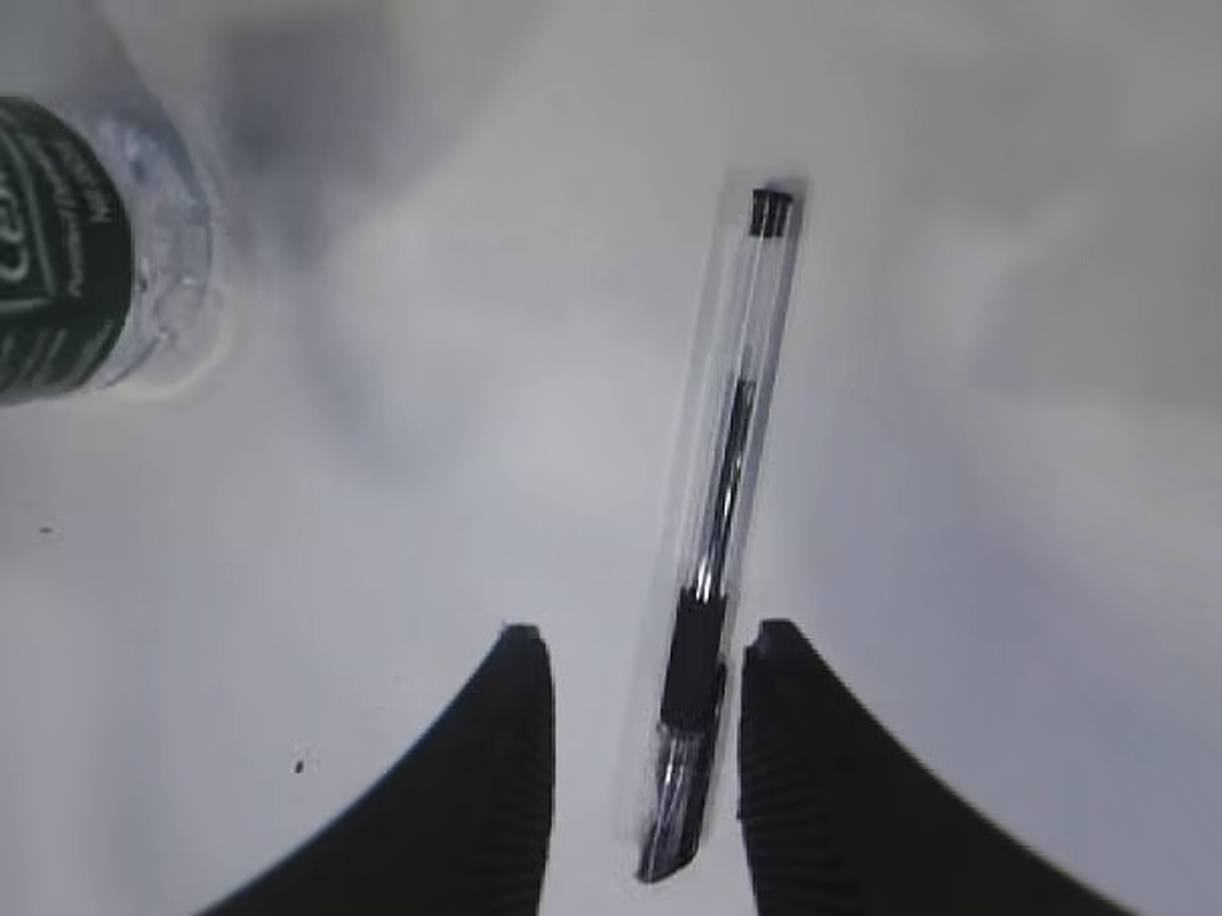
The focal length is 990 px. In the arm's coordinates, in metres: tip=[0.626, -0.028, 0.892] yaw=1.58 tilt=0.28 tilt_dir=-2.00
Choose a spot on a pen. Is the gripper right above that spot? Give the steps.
Pen: pixel (717, 546)
Where the gripper would land: (740, 437)
Offset right in the image ~ -0.004 m
Offset up in the image ~ -0.024 m
Image right, in the arm's axes = (cos(yaw), sin(yaw)) = (cos(1.58), sin(1.58)) = (-0.009, 1.000)
Image up, in the arm's axes = (-sin(yaw), cos(yaw)) = (-1.000, -0.009)
Move = offset right * image right + offset up * image up = -0.004 * (-0.009, 1.000) + (-0.024) * (-1.000, -0.009) = (0.024, -0.004) m
Target = tip + move = (0.626, -0.028) + (0.024, -0.004) = (0.650, -0.032) m
Length of the move = sqrt(0.024**2 + (-0.004)**2) = 0.024 m
Lined up (within 0.02 m)? 0.024 >= 0.02, so no
